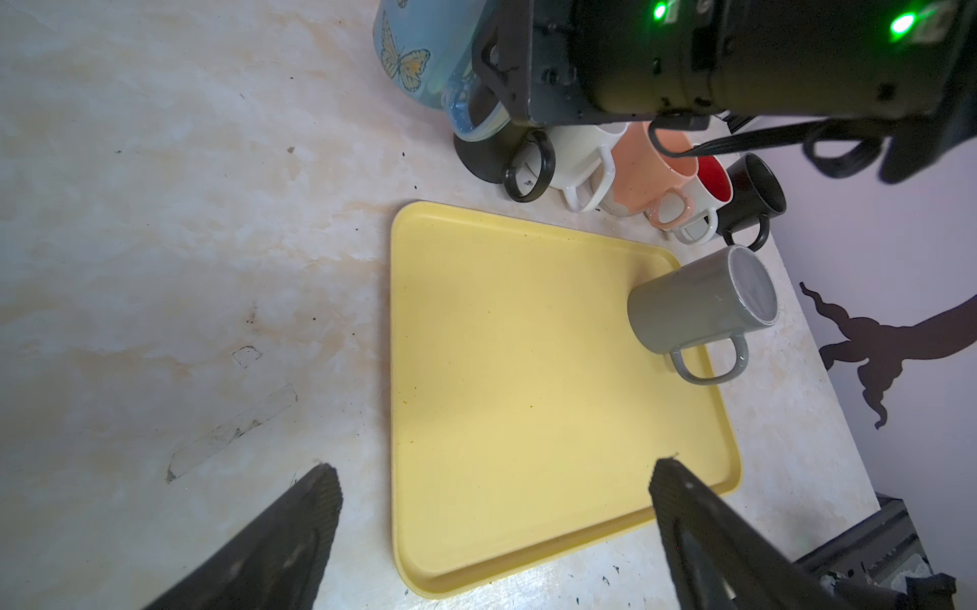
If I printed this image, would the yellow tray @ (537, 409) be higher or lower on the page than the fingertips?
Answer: higher
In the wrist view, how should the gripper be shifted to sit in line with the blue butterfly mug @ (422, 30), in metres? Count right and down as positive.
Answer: [-0.042, -0.129]
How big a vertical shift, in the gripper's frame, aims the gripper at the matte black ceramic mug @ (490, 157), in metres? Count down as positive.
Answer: -0.047
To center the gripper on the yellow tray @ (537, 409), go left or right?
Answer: right
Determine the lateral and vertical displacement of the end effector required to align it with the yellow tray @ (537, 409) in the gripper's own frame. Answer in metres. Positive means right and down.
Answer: [0.040, 0.132]
